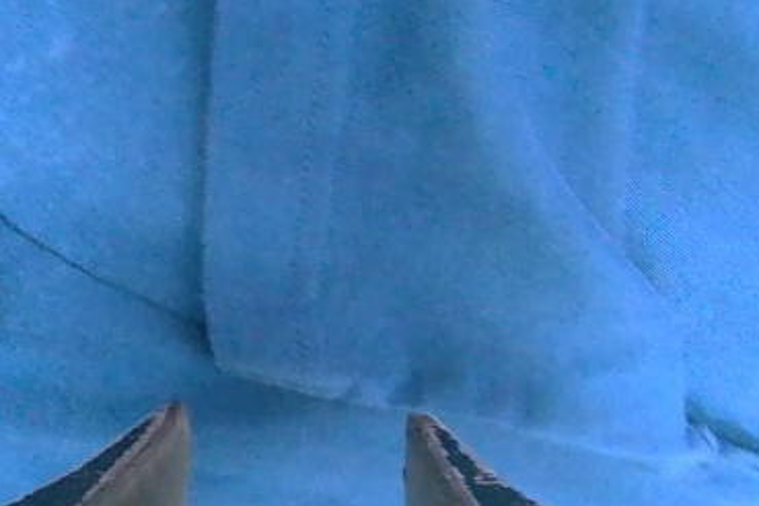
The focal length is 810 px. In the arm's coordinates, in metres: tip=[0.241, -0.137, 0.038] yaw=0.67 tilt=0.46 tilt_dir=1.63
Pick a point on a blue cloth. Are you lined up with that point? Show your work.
Blue cloth: pixel (568, 142)
Where the gripper would land: (264, 355)
Offset right in the image ≈ 0.064 m
Offset up in the image ≈ 0.042 m
Image right, in the arm's axes = (cos(yaw), sin(yaw)) = (cos(0.67), sin(0.67)) = (0.784, 0.621)
Image up, in the arm's axes = (-sin(yaw), cos(yaw)) = (-0.621, 0.784)
Move = offset right · image right + offset up · image up = 0.064 · (0.784, 0.621) + 0.042 · (-0.621, 0.784) = (0.024, 0.073) m
Goal = tip + move = (0.241, -0.137) + (0.024, 0.073) = (0.265, -0.064) m
Length of the move = √(0.024² + 0.073²) = 0.077 m
Lined up (within 0.02 m)? 0.077 ≥ 0.02, so no
